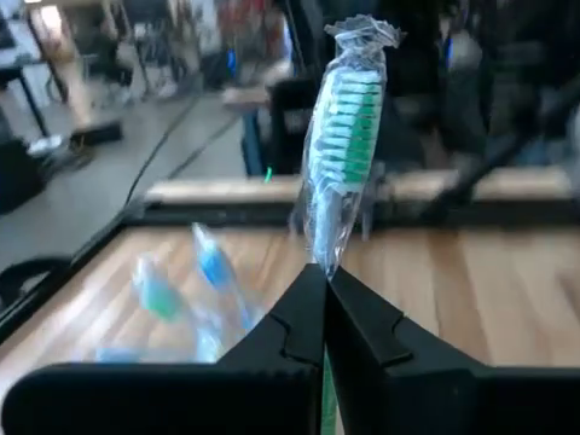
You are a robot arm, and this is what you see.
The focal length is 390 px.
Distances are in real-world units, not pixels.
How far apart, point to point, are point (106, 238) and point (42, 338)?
Estimated: 0.21 m.
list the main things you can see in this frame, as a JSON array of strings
["green and white toothbrush in clear wrapper", "black gripper fingers", "wooden tabletop", "blurry blue and green wrapped items on the table", "black bar along the table", "dark cables", "grey floor"]
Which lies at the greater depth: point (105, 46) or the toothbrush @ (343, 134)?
I'd go with point (105, 46).
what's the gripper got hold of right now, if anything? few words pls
a wrapped green and white toothbrush
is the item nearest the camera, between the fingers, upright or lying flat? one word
upright
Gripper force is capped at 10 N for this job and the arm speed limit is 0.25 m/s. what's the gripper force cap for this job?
The gripper force is capped at 10 N.
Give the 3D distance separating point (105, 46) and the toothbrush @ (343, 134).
Roughly 5.34 m.
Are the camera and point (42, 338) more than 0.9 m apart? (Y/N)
N
